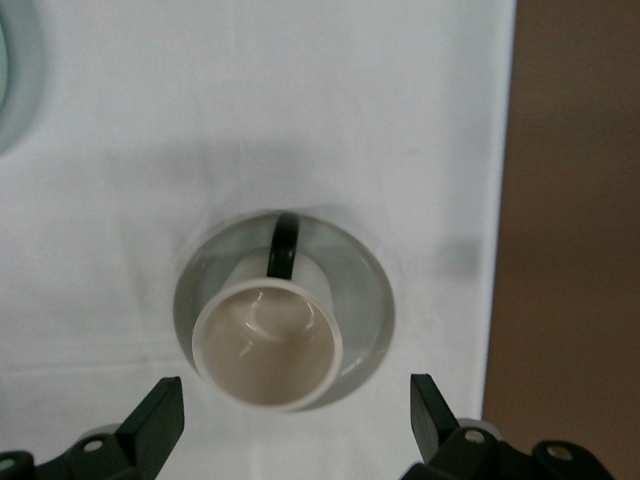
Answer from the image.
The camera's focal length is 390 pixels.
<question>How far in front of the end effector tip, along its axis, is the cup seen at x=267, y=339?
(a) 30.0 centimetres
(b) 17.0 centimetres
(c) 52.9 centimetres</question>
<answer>b</answer>
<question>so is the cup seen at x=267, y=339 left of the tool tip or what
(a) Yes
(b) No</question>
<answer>a</answer>
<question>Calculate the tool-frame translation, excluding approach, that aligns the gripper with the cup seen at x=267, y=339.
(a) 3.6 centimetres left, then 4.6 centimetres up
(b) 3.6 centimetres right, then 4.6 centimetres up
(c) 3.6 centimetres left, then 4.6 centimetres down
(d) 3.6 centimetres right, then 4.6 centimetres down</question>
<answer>c</answer>
